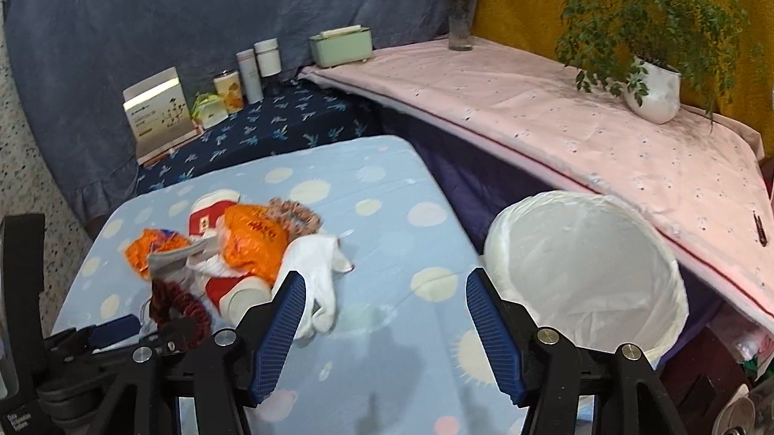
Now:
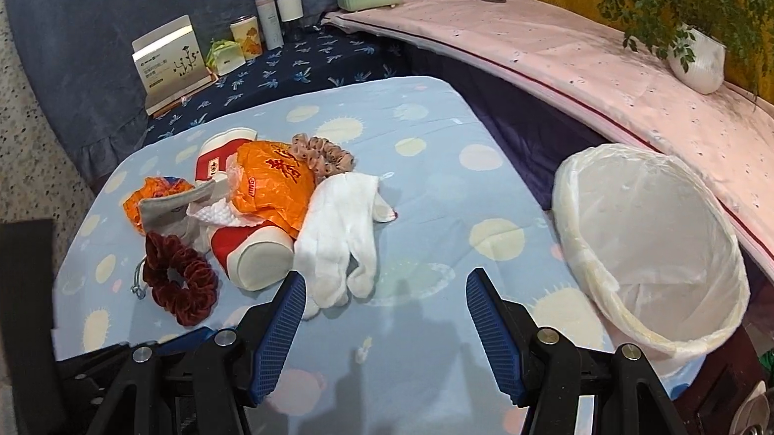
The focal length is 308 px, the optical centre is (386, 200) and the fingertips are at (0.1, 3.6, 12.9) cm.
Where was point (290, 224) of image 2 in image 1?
[268, 275]
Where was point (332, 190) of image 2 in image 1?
[299, 249]
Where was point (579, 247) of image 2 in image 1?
[502, 288]
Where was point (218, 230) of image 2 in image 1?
[211, 279]
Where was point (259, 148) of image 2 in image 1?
[242, 211]
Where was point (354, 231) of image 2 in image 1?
[317, 281]
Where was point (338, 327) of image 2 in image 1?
[306, 354]
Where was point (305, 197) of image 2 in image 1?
[279, 254]
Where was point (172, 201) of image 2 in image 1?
[173, 255]
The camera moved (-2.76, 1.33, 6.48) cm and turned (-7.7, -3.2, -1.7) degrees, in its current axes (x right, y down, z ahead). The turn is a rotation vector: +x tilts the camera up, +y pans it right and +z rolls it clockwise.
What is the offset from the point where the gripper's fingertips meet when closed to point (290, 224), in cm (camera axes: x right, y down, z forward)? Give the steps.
In image 1: (268, 275)
Lens distortion: small
Corrected for the turn = (268, 275) rotated by (7.7, 3.2, 1.7) degrees = (288, 228)
Parallax in y = 228 - 224 = 4 px, too small to triangulate
Estimated depth ≈ 22.5 cm
Right of the camera ≈ -7.3 cm
Down from the camera ≈ 1.9 cm
From the fingertips = (right, down, depth) - fingertips = (-7.3, 1.9, 22.5) - (0.1, 3.6, 12.9) = (-7.4, -1.7, 9.6) cm
Would the fingertips close on that exact spot? no
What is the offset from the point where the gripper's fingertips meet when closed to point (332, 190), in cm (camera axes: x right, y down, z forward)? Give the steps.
In image 1: (299, 249)
Lens distortion: too large to triangulate
Estimated depth ≈ 23.0 cm
Right of the camera = (x - centre x) · depth / focal length = (332 - 386) · 23.0 / 308 = -4.0 cm
Down from the camera = (y - centre y) · depth / focal length = (190 - 200) · 23.0 / 308 = -0.7 cm
From the fingertips = (right, down, depth) - fingertips = (-4.0, -0.7, 23.0) - (0.1, 3.6, 12.9) = (-4.1, -4.3, 10.1) cm
Would the fingertips close on that exact spot? no
